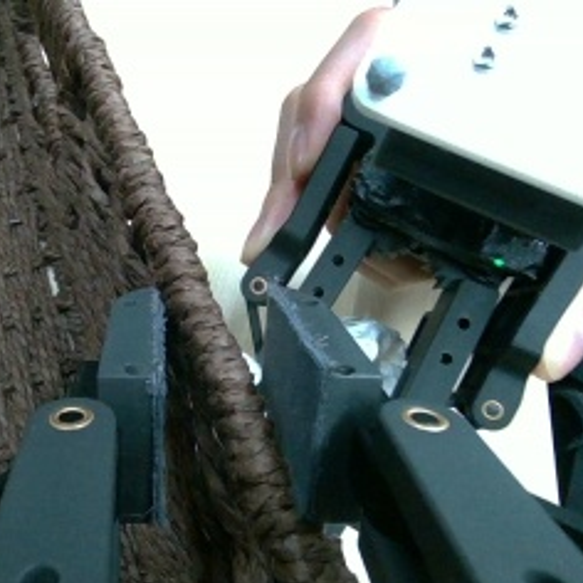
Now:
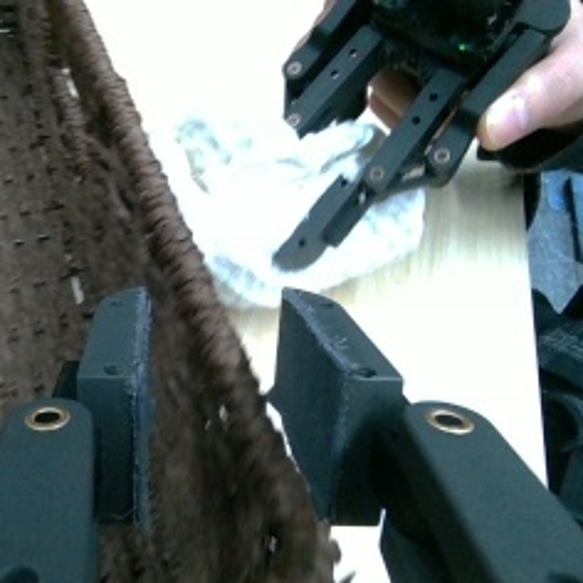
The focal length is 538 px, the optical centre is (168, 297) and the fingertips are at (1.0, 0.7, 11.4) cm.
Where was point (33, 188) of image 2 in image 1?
[4, 169]
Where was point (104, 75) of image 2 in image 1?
[79, 33]
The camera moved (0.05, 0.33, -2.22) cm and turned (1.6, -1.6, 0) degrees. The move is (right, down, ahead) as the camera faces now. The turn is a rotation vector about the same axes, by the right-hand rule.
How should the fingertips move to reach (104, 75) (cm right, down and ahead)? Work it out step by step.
Match in image 1: (79, 33)
Lens distortion: small
Without the rotation = (79, 33) rotated by (-1.6, 1.6, 0) degrees = (95, 52)
Parallax in y = 52 − 75 = -23 px
Pixels from centre = 52 − 297 = -245 px
Depth = (focal length × move down − pixels from centre × move ahead) ÷ parallax = (538 × 0.33 − (-245) × (-2.22)) ÷ (-23) = (177.54 − 543.9) ÷ (-23) = -366.36 ÷ (-23) = 15.9 cm
Right of the camera = (x − centre x) × depth ÷ focal length = (104 − 168) × 15.9 ÷ 538 = -1.9 cm
Down from the camera = (y − centre y) × depth ÷ focal length = (75 − 297) × 15.9 ÷ 538 = -6.6 cm
Offset = (right, down, depth) − fingertips = (-1.9, -6.6, 15.9) − (1.0, 0.7, 11.4) = (-2.9, -7.3, 4.5) cm
Would closing now pinch that exact spot? no
